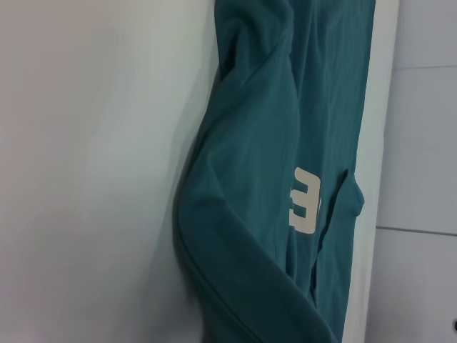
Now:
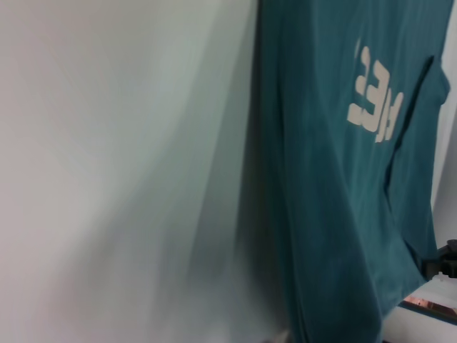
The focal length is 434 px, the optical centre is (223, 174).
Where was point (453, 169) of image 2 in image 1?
[378, 309]
